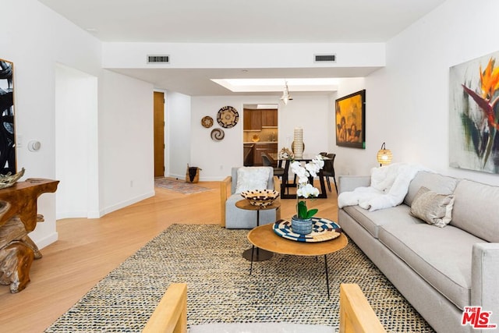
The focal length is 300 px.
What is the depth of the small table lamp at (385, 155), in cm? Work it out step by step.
Endpoints: (384, 142), (384, 165)
Real size ≈ 34.1 cm
Size in pixels = 165 − 142 = 23 px
Depth = focal length × real size / size in pixels = 300 × 34.1 / 23 = 444.8 cm
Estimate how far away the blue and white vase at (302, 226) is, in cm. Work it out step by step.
Endpoints: (291, 225), (312, 225)
Real size ≈ 17.7 cm
Size in pixels = 312 − 291 = 21 px
Depth = focal length × real size / size in pixels = 300 × 17.7 / 21 = 252.9 cm
